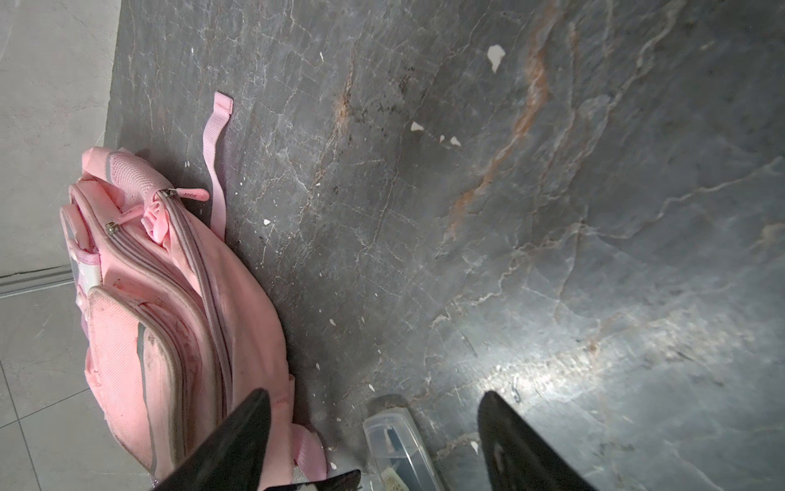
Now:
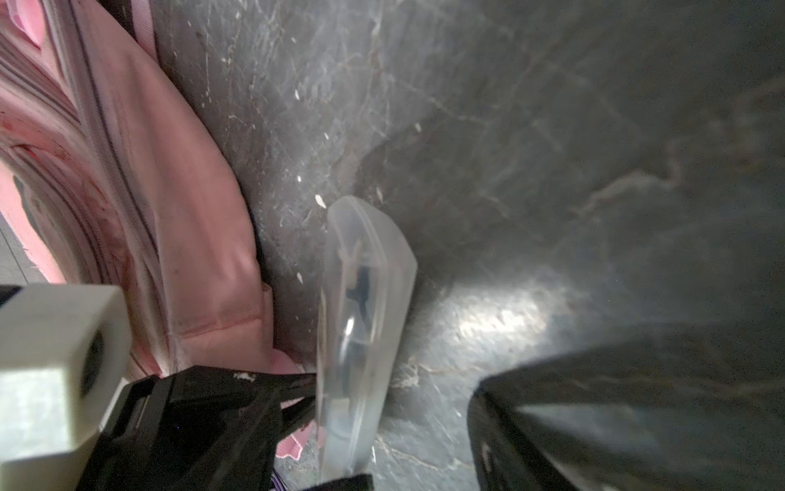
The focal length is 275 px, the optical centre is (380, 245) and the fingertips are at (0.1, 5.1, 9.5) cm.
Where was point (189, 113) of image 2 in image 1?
[248, 274]
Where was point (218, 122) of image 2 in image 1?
[266, 278]
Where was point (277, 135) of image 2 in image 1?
[308, 289]
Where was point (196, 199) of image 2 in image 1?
[254, 325]
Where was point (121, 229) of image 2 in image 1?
[198, 349]
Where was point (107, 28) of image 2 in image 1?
[205, 233]
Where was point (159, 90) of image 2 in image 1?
[233, 264]
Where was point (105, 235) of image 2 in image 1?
[187, 354]
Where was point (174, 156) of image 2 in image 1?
[243, 302]
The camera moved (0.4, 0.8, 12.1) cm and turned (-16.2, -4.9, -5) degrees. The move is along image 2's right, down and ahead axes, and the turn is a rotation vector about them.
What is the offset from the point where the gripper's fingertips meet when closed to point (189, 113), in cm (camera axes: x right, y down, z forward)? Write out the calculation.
Match in image 1: (248, 274)
Lens distortion: small
Without the rotation = (248, 274) rotated by (16.2, 4.9, 5) degrees = (276, 186)
Shift in x = 276 − 189 = 87 px
Pixels from centre = 276 − 380 = -104 px
Depth = (focal length × move right − pixels from centre × move ahead) / shift = (275 × 0.4 − (-104) × 12.1) / 87 = (110 − (-1258.4)) / 87 = 1368.4 / 87 = 15.7 cm
Right of the camera ≈ -10.9 cm
Down from the camera ≈ -7.0 cm
Offset = (right, down, depth) − fingertips = (-10.9, -7.0, 15.7) − (0.1, 5.1, 9.5) = (-11.0, -12.1, 6.2) cm
Between the fingers? no
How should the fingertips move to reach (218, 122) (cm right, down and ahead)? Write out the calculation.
Match in image 1: (266, 278)
Lens distortion: small
Without the rotation = (266, 278) rotated by (16.2, 4.9, 5) degrees = (293, 191)
Shift in x = 293 − 218 = 75 px
Pixels from centre = 293 − 380 = -87 px
Depth = (focal length × move right − pixels from centre × move ahead) / shift = (275 × 0.4 − (-87) × 12.1) / 75 = (110 − (-1052.7)) / 75 = 1162.7 / 75 = 15.5 cm
Right of the camera ≈ -9.1 cm
Down from the camera ≈ -6.5 cm
Offset = (right, down, depth) − fingertips = (-9.1, -6.5, 15.5) − (0.1, 5.1, 9.5) = (-9.2, -11.6, 6.0) cm
Between the fingers? no
